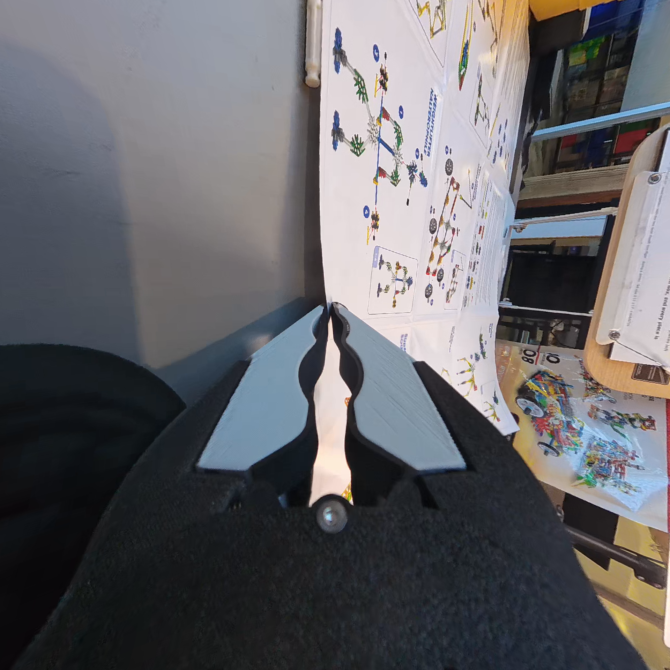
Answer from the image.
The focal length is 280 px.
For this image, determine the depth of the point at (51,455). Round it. About 6 centimetres.
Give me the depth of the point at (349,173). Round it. About 15 centimetres.
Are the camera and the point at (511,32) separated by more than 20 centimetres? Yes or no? Yes.
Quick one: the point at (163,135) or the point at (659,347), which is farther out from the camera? The point at (659,347).
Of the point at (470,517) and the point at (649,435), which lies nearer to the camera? The point at (470,517).
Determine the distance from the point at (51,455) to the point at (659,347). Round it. About 57 centimetres.
